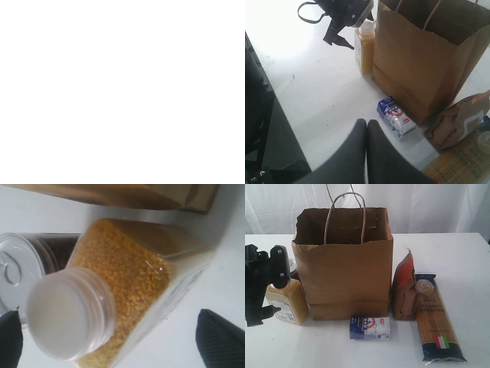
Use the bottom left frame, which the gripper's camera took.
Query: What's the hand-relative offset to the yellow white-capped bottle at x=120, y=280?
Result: right by 0.5 centimetres, then up by 2.7 centimetres, then back by 0.2 centimetres
